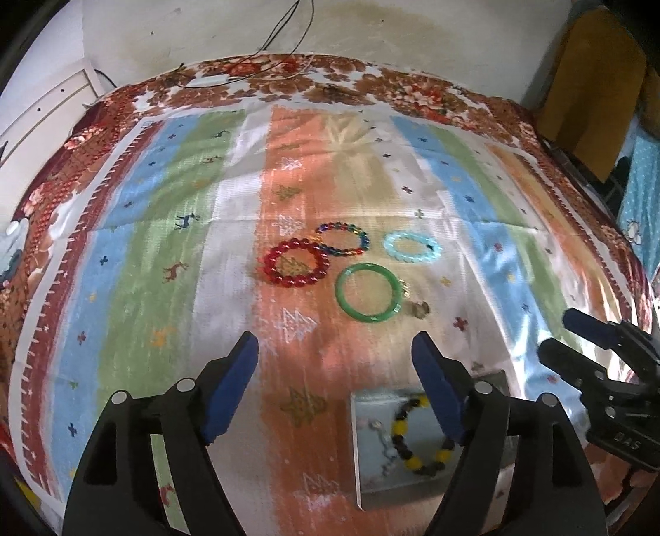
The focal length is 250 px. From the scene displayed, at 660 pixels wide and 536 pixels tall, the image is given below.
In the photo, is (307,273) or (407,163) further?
(407,163)

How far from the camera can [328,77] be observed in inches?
26.06

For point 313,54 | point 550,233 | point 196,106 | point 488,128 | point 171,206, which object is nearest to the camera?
point 171,206

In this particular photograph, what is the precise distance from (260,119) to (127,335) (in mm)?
494

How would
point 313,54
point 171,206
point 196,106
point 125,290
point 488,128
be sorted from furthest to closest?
point 488,128, point 313,54, point 196,106, point 171,206, point 125,290

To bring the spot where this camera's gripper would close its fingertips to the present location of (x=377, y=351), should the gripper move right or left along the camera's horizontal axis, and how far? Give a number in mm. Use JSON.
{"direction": "right", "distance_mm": 44}

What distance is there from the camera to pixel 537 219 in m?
0.458

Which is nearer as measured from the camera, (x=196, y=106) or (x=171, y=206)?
(x=171, y=206)

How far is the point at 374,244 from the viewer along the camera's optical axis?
0.323 meters

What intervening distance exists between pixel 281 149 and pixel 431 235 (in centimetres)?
30.3

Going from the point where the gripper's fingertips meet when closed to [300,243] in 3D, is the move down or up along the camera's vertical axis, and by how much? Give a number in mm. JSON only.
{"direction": "up", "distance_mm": 71}

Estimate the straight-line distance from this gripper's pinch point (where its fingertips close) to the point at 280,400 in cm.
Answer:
11.7

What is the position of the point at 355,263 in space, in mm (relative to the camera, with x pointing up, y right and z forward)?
(11, 25, 302)

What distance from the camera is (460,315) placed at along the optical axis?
281mm

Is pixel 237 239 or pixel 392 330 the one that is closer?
pixel 392 330

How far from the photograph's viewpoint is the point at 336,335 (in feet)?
0.813

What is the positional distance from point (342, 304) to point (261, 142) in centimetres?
36.0

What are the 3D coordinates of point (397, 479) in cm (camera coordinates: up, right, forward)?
(-18.9, 5.7, 16.9)

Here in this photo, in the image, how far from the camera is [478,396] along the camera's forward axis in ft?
0.219

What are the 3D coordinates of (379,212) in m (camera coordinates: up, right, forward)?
(0.087, 0.065, 0.354)

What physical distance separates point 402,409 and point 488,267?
250 mm

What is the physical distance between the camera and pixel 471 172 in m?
0.491

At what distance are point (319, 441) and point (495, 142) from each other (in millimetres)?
993

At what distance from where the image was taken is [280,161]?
1.298 feet

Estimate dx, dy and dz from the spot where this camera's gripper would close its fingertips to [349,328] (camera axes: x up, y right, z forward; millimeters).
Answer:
(-23, 16, 123)

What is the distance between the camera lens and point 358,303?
0.893 ft

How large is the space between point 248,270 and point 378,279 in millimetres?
150
